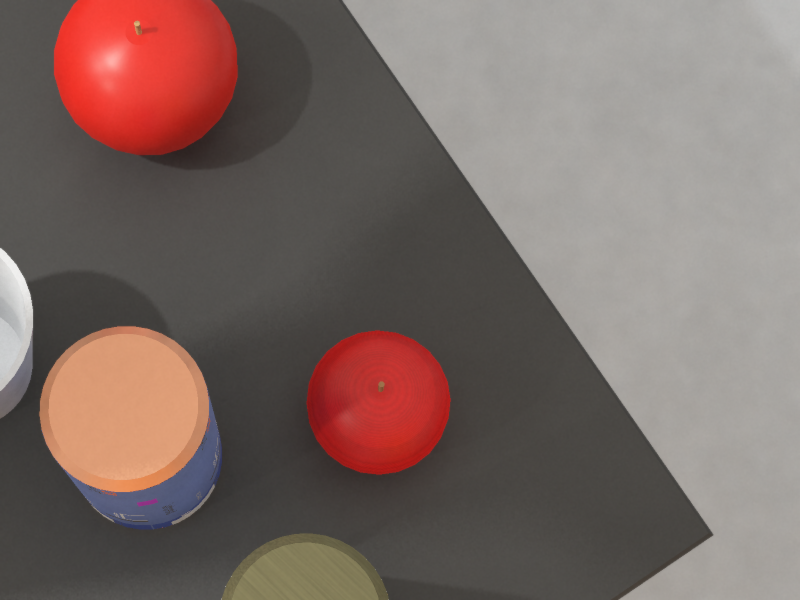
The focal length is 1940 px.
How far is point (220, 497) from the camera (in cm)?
87.1
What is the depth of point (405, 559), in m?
0.867
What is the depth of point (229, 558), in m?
0.864
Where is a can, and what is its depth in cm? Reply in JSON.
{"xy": [133, 426], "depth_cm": 75.3}
